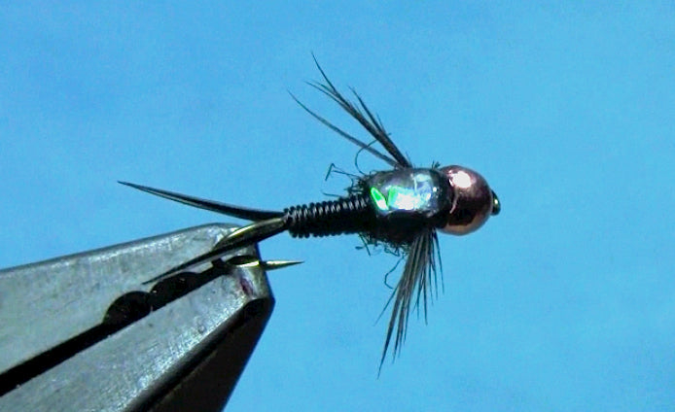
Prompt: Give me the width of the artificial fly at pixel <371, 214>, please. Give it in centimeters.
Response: 1 cm

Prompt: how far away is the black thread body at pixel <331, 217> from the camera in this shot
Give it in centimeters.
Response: 7 cm

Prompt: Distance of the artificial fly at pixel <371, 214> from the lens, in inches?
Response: 3 in

